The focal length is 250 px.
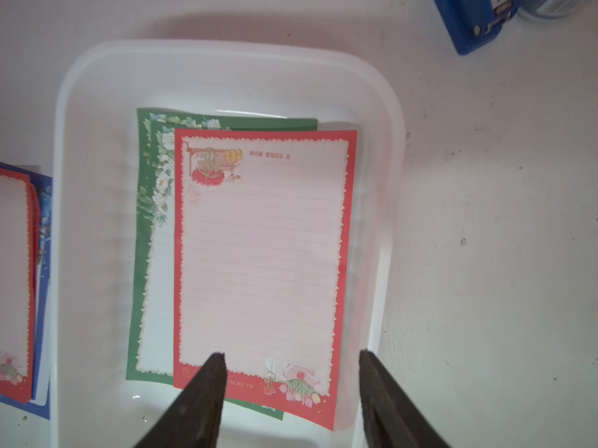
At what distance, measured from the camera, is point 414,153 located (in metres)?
0.229

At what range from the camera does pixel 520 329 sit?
234 millimetres

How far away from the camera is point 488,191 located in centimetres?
22.7

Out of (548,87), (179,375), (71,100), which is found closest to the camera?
(71,100)

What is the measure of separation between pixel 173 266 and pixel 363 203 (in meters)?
0.201

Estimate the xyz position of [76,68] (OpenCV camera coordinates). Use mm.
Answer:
(-169, -110, 186)

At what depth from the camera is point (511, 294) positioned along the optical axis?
0.762ft

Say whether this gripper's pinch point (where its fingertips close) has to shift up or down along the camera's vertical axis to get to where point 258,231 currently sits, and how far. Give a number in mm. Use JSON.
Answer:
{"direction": "up", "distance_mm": 44}

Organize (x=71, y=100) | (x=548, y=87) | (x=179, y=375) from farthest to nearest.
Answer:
(x=179, y=375) > (x=548, y=87) > (x=71, y=100)

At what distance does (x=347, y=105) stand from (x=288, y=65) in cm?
5.7

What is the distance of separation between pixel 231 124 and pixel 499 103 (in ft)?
0.786

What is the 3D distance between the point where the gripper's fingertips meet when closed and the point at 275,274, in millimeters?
154

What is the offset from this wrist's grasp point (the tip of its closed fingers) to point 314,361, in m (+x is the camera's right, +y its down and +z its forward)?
(0.016, 0.076, 0.151)

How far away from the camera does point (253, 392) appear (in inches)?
10.28

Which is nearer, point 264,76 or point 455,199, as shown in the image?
point 264,76

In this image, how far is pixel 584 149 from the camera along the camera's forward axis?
0.714 ft

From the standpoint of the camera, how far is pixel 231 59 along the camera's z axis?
0.579ft

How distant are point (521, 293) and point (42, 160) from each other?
1.642 ft

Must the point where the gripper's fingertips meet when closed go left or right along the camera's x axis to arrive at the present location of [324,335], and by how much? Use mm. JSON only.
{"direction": "right", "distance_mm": 25}

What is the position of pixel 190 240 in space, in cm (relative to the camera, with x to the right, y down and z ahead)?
(-11.2, 1.6, 25.6)

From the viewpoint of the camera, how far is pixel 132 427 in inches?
10.28

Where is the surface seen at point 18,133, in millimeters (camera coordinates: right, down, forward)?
(-310, -93, 270)

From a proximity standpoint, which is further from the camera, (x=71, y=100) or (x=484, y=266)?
(x=484, y=266)

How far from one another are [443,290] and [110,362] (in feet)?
1.114

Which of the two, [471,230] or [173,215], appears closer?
[471,230]

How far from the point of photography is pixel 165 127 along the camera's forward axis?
0.814ft

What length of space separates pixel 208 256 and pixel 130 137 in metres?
0.130
